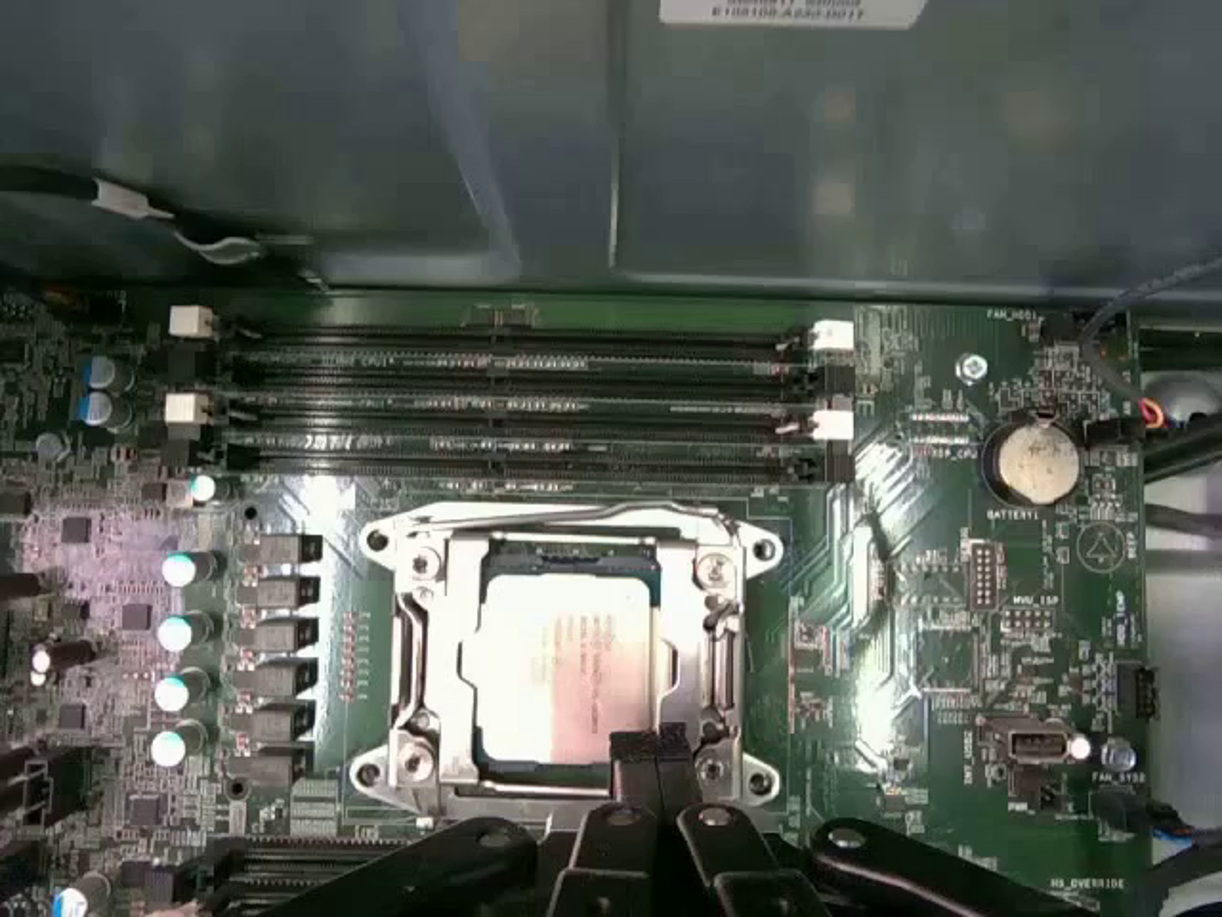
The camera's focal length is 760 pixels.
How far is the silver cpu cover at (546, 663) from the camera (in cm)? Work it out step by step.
True size ≈ 8.2 cm
Edges: (393, 663), (742, 665)
Size in pixels = √((742 - 393)² + (665 - 663)²) = 349 px
Depth = focal length · true size / size in pixels = 760 · 8.2 / 349 = 17.9 cm
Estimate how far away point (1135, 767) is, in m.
0.184
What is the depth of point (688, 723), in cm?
17.5
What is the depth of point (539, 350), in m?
0.189
